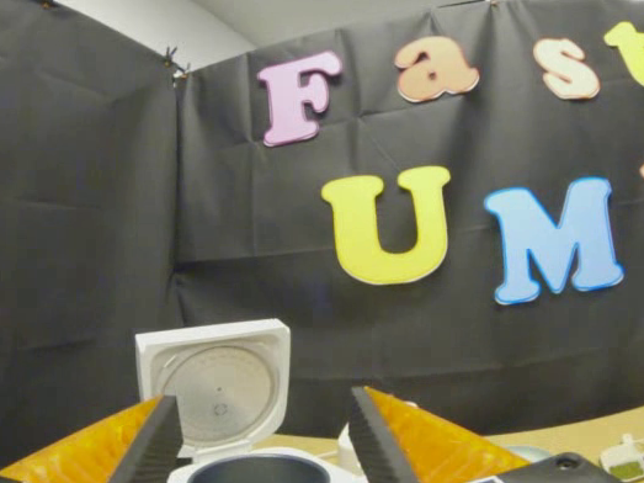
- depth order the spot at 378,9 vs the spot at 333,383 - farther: The spot at 378,9
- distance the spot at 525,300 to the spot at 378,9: 2.799 m
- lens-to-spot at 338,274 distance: 1.054 m
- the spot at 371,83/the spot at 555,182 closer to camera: The spot at 555,182
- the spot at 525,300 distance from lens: 0.873 m
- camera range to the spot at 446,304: 0.951 m
